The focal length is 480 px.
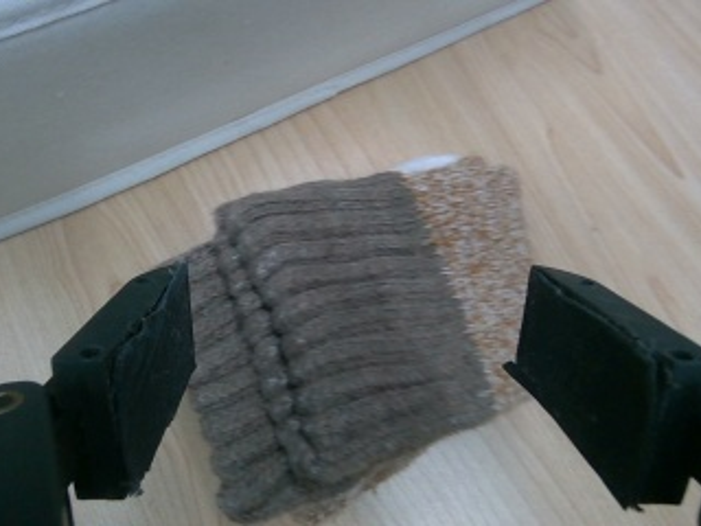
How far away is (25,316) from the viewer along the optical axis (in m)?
0.189

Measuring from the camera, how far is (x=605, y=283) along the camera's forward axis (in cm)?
24.0

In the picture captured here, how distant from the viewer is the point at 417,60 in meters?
0.258

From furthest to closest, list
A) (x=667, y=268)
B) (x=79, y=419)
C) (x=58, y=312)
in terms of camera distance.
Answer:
(x=667, y=268) → (x=58, y=312) → (x=79, y=419)

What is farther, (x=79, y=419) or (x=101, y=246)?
(x=101, y=246)

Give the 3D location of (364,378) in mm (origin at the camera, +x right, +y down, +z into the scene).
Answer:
(4, 32, 132)

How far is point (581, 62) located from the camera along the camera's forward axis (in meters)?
0.277

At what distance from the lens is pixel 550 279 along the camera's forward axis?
0.091m

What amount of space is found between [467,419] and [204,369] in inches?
3.14

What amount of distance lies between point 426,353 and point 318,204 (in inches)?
2.21

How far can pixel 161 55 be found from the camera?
15.8 cm

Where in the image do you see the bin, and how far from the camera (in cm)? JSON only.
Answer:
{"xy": [71, 121], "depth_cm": 16.2}

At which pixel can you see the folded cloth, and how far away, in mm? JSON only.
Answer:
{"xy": [342, 329], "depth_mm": 135}

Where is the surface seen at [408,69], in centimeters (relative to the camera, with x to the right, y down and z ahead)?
(3.0, -10.3, 25.6)

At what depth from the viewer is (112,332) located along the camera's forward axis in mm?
69

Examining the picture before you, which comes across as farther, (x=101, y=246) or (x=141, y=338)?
(x=101, y=246)

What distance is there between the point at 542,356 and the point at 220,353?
0.088 metres

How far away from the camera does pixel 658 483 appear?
72 mm

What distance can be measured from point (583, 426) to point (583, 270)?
0.175 m
